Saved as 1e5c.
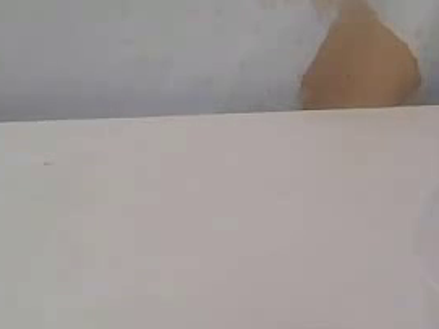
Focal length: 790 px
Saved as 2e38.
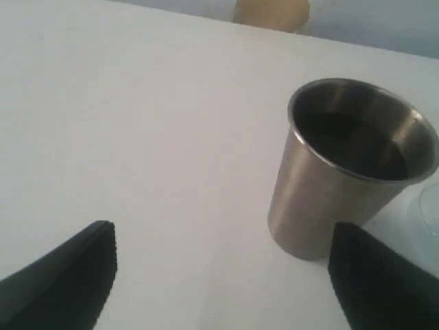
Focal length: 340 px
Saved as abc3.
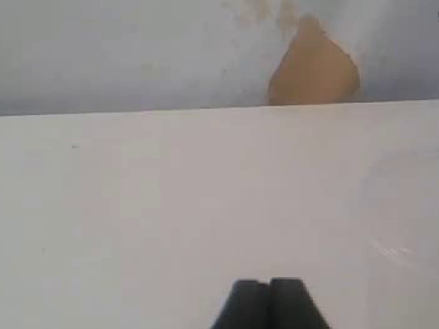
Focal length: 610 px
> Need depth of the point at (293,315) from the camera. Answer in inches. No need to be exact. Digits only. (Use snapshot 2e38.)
10
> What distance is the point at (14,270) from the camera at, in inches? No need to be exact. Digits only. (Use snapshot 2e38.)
10
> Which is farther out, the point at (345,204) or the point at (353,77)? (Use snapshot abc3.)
point at (353,77)
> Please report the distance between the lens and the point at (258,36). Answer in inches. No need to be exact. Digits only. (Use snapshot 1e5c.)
27
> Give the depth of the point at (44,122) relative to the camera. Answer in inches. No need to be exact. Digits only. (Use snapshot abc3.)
27
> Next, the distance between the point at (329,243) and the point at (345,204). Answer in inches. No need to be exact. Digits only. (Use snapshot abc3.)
2
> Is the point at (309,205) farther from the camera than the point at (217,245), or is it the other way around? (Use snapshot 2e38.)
point at (217,245)
